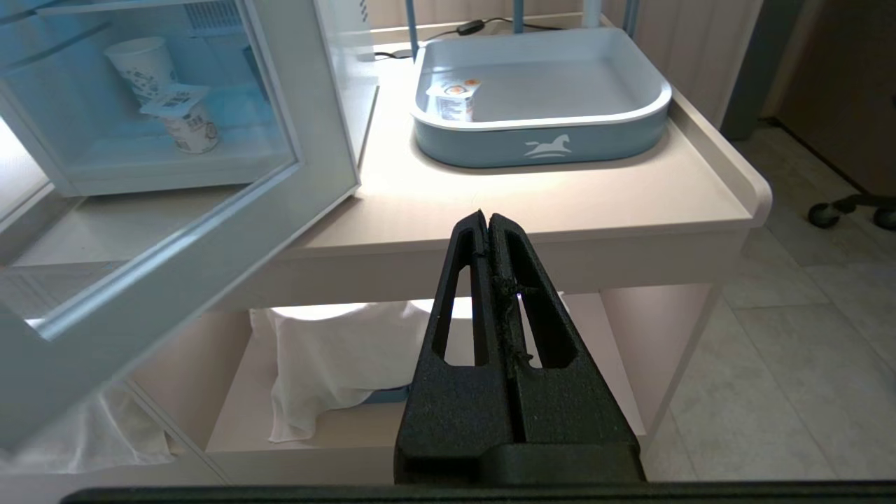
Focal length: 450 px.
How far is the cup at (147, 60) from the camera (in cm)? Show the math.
True size ≈ 6.7 cm
Opposite edges: (123, 78), (166, 48)
Size in pixels = √((166 - 123)² + (78 - 48)²) = 52 px
Distance = focal length · true size / size in pixels = 450 · 6.7 / 52 = 58.0 cm
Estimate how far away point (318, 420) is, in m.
0.861
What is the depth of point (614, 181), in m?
0.522
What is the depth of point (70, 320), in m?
0.322
